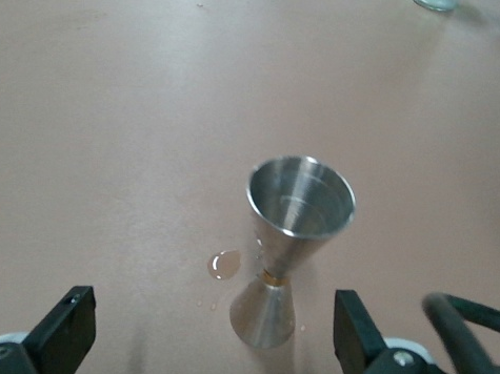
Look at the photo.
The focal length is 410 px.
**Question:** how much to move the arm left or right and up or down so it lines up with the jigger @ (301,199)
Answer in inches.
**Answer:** right 1.6 inches; up 1.5 inches

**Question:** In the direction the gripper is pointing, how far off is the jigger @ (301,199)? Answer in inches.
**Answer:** 1.5 inches

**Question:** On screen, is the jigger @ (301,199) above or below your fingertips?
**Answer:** above

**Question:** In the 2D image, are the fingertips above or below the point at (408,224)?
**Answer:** below

